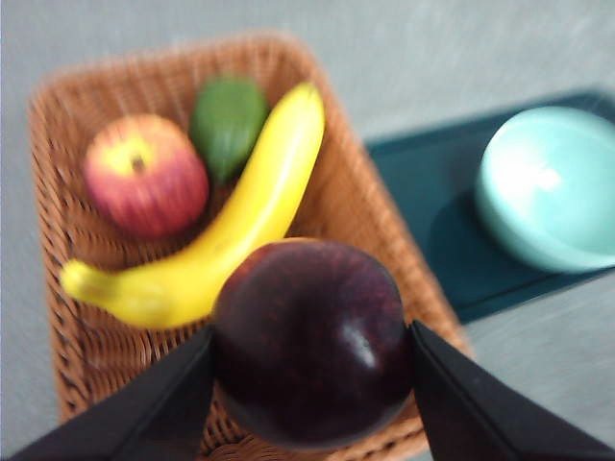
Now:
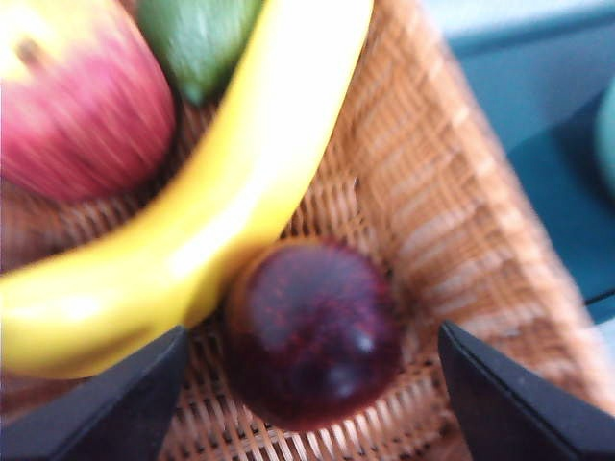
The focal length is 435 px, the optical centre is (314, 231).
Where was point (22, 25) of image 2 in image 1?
[135, 146]
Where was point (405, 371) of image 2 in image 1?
hidden
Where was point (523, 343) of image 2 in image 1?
[402, 319]
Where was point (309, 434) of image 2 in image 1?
hidden
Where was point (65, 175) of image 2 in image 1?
[152, 223]
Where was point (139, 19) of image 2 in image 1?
[191, 137]
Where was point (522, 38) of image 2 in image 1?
[434, 138]
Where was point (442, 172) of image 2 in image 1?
[362, 223]
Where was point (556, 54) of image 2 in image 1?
[457, 148]
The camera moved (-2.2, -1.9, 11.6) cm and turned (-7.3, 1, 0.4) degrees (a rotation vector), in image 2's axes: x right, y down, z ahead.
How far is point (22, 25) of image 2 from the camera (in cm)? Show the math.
Match in image 1: (135, 146)
Lens distortion: small
With the camera's turn undone = (135, 146) rotated by (7.3, -1, -0.4) degrees = (119, 87)
Shift in x = 119 - 22 = 97 px
Pixels from centre = 119 - 314 = -195 px
Depth = (focal length * move right - pixels from centre * move ahead) / shift = (435 * (-2.2) - (-195) * 11.6) / 97 = (-957 - (-2262)) / 97 = 1305 / 97 = 13.5 cm
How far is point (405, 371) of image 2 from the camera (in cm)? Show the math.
Match in image 1: hidden, so can't triangulate
Estimated depth: about 18.0 cm
